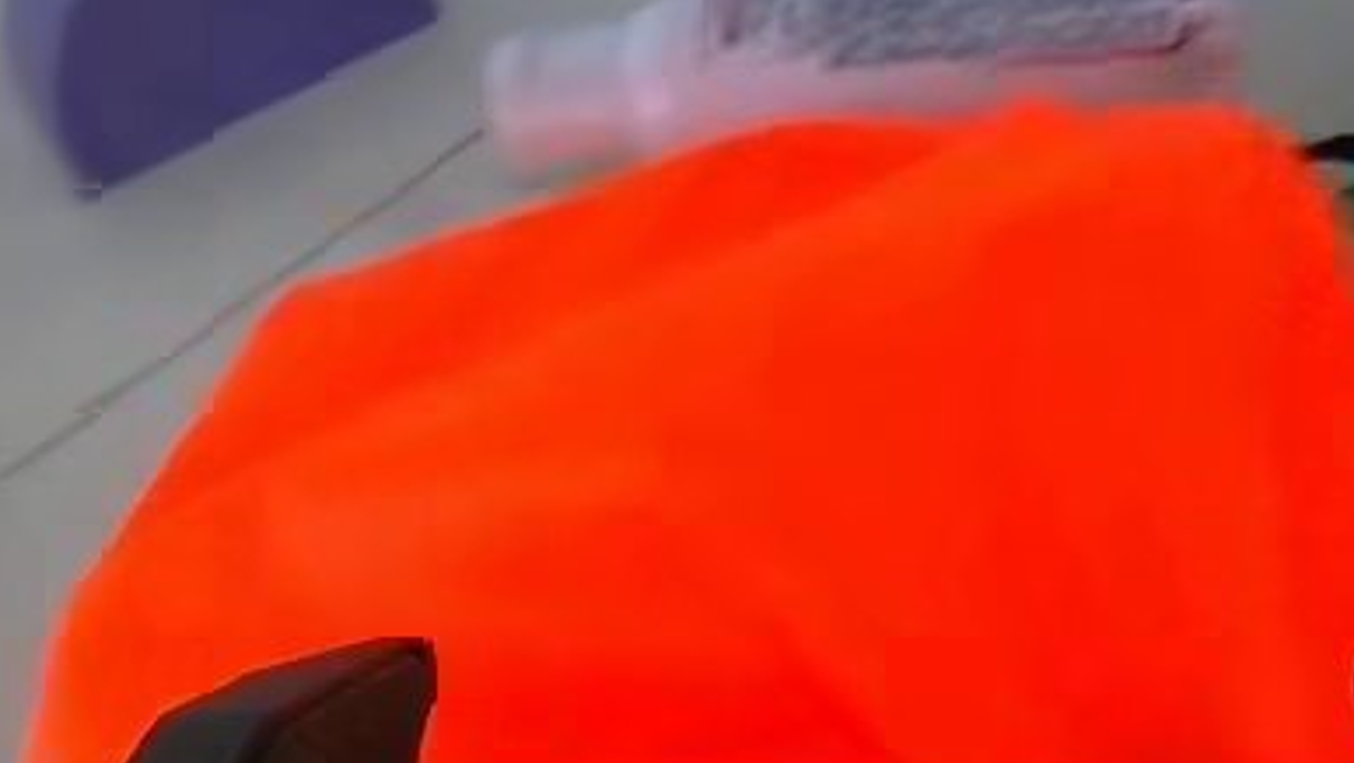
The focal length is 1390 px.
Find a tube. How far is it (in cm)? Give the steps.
Location: (865, 22)
Opposite edges: (486, 88), (1237, 6)
Size in the image = sqrt((1237 - 486)**2 + (88 - 6)**2) = 755 px
True size ~ 14.1 cm
Depth = focal length * true size / size in the image = 1390 * 14.1 / 755 = 26.0 cm
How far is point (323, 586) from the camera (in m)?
0.165
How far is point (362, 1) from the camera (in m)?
0.332
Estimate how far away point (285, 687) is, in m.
0.085
